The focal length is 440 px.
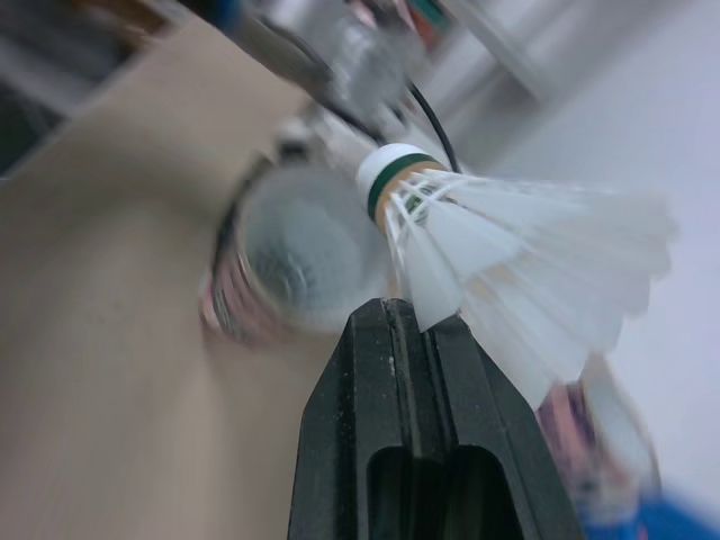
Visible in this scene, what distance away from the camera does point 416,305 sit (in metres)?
0.085

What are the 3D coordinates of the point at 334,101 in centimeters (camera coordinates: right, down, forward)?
(-1.8, -11.1, 28.9)

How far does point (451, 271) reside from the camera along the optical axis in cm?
8.7

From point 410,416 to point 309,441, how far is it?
0.047ft

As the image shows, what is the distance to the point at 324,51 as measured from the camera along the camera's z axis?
0.283 m

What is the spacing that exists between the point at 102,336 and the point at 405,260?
207mm

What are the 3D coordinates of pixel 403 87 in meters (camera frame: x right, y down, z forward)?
(0.028, -0.123, 0.293)

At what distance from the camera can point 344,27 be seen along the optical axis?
0.284m

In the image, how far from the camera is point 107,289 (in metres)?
0.248

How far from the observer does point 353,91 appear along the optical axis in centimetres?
28.7

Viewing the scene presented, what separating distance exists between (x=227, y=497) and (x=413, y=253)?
202 mm

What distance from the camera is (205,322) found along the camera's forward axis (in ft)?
0.911

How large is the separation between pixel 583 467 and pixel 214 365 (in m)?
0.215

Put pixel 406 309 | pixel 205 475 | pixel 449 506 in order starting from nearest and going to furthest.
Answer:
pixel 449 506 → pixel 406 309 → pixel 205 475

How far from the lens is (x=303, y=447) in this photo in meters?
0.060

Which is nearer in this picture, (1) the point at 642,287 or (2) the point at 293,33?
(1) the point at 642,287

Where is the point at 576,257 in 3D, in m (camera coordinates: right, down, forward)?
(0.049, -0.003, 0.099)

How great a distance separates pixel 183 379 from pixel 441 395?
0.222m

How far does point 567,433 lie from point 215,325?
21.7cm

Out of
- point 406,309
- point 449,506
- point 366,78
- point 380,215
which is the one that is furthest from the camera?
point 366,78

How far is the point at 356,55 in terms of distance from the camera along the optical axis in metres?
0.284

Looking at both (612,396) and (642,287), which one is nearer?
(642,287)

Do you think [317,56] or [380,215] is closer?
[380,215]
